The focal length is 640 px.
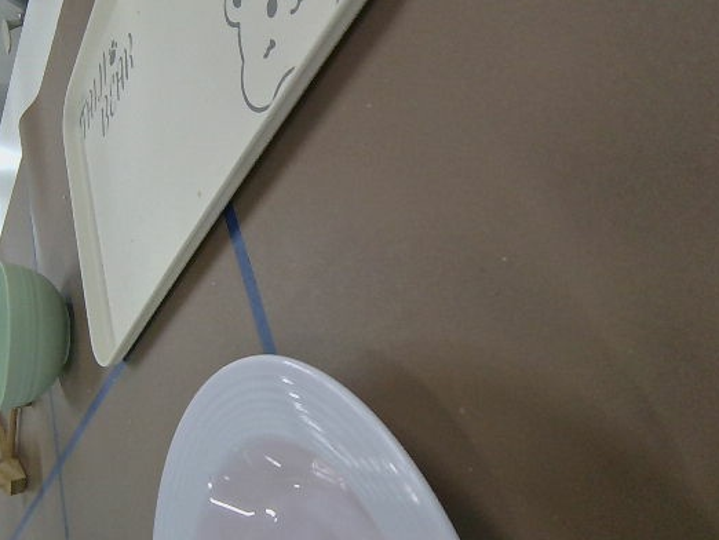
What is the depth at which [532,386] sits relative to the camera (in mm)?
180

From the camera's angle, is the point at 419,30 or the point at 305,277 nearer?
the point at 419,30

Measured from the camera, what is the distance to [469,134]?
202 millimetres

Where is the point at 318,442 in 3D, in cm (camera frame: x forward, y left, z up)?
(20.3, 1.3, -5.5)

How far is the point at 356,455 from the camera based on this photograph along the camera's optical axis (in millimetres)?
185

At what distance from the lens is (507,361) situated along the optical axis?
0.187m

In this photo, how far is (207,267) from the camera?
34.7 centimetres

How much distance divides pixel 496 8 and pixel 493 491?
0.474ft

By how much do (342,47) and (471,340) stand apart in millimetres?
132

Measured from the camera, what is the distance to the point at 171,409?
15.00 inches

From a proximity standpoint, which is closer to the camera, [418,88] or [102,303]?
[418,88]

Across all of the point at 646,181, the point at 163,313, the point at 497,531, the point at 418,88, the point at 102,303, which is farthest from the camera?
the point at 102,303

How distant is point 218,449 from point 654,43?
0.702 feet

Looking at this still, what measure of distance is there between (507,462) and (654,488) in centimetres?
4.3

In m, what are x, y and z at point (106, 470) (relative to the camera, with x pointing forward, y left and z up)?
(0.475, 0.193, -0.153)

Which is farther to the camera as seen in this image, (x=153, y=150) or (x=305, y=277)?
(x=153, y=150)

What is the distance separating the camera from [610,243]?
16.4 cm

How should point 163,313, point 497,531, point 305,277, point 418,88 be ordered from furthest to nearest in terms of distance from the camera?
point 163,313 > point 305,277 > point 418,88 > point 497,531

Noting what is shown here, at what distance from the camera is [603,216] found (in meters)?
0.166

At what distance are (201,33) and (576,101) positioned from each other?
25.1 cm

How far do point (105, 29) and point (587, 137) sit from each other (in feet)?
1.474

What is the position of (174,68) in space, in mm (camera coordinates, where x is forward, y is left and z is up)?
(387, 114, 124)

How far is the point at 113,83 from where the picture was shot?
47.9 cm
